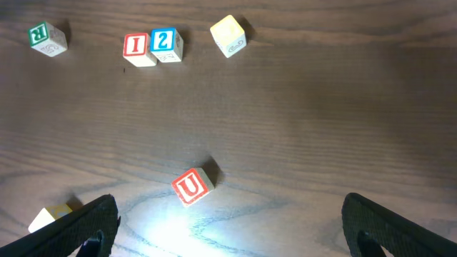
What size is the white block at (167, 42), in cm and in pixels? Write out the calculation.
True size: about 4.0 cm
Edge pixels: (167, 28), (167, 62)
Apparent size = 62 - 28 = 34 px
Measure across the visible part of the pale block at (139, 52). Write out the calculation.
True size: about 4.2 cm
Edge pixels: (139, 33), (139, 66)
Apparent size = 66 - 33 = 33 px
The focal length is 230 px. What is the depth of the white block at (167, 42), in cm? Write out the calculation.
Depth = focal length * true size / apparent size = 230 * 4.0 / 34 = 27.1 cm
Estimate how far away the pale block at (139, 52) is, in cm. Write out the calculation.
Depth = focal length * true size / apparent size = 230 * 4.2 / 33 = 29.3 cm
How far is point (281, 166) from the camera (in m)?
0.26
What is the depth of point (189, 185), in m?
0.24
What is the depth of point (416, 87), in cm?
24.6
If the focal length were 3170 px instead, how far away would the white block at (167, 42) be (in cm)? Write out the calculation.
Depth = focal length * true size / apparent size = 3170 * 4.0 / 34 = 372.9 cm
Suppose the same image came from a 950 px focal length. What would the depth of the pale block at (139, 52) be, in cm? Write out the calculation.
Depth = focal length * true size / apparent size = 950 * 4.2 / 33 = 120.9 cm
